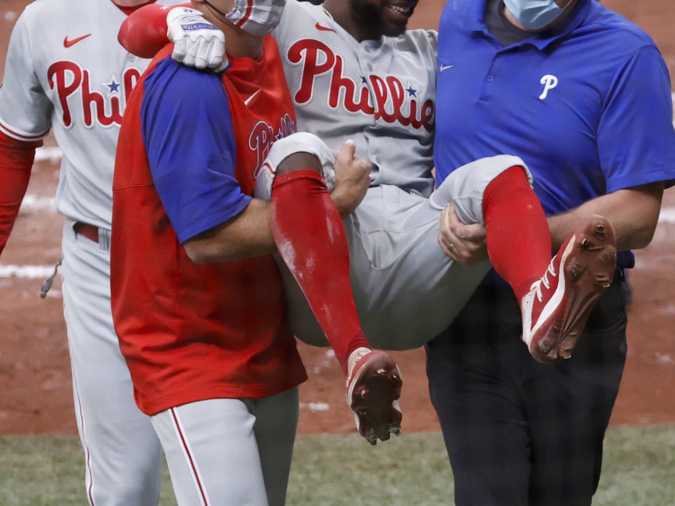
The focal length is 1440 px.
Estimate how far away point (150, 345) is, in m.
2.924
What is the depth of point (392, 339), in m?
3.227
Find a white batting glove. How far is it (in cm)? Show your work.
Position in the image: (195, 40)
Opposite edges: (169, 11), (222, 69)
Size in the image = √((222 − 169)² + (69 − 11)²) = 79 px
True size ≈ 15.2 cm
Depth = focal length × true size / size in the image = 1440 × 15.2 / 79 = 277.1 cm
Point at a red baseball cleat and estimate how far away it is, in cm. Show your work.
Position in the image: (569, 290)
Opposite edges: (535, 357), (606, 220)
Size in the image = √((606 − 535)² + (357 − 220)²) = 154 px
True size ≈ 27.9 cm
Depth = focal length × true size / size in the image = 1440 × 27.9 / 154 = 260.9 cm
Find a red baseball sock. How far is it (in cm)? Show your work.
Position in the image: (317, 256)
Opposite edges: (290, 173), (345, 374)
Size in the image = √((345 − 290)² + (374 − 173)²) = 208 px
True size ≈ 39.9 cm
Depth = focal length × true size / size in the image = 1440 × 39.9 / 208 = 276.2 cm
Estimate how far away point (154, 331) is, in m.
2.936
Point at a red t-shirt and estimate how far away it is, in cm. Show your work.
Position in the image: (181, 204)
Opposite edges: (194, 401), (197, 71)
Size in the image = √((197 − 194)² + (401 − 71)²) = 330 px
True size ≈ 66.4 cm
Depth = focal length × true size / size in the image = 1440 × 66.4 / 330 = 289.7 cm
